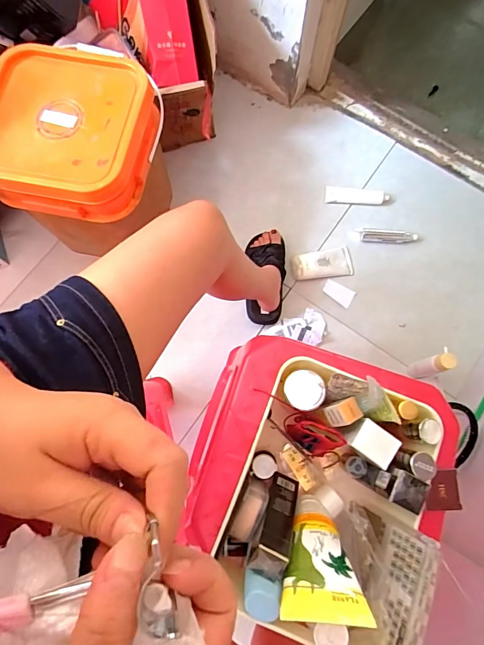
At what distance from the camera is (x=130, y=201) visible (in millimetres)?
748

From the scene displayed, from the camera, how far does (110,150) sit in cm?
69.0

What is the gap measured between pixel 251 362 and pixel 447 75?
1.54 m

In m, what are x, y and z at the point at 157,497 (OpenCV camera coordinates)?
(-0.034, 0.070, 0.150)

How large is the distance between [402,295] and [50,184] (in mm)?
870

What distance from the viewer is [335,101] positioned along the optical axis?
1174mm

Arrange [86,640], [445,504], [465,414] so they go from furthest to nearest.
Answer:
[465,414] > [445,504] > [86,640]

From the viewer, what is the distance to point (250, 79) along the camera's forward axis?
1.14 meters

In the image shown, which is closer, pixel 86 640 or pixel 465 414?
pixel 86 640

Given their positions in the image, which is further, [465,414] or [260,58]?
[260,58]

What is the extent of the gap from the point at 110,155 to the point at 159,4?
0.44 m

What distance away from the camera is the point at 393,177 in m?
1.09

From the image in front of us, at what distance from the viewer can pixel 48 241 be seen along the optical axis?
98.8 centimetres

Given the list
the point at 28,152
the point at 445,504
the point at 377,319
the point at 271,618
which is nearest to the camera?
the point at 271,618

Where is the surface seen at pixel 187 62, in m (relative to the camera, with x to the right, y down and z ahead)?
(-0.128, -0.613, 0.880)

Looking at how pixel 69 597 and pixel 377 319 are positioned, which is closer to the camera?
pixel 69 597

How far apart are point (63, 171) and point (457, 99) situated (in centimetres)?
143.4

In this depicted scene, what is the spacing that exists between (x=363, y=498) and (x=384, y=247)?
30.57 inches

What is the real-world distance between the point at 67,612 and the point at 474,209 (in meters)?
1.27

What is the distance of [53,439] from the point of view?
158 mm

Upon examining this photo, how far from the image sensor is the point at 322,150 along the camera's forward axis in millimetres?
1113

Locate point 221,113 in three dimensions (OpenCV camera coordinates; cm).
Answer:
(-6.3, -63.9, 114.4)

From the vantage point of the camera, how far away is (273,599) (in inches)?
13.02
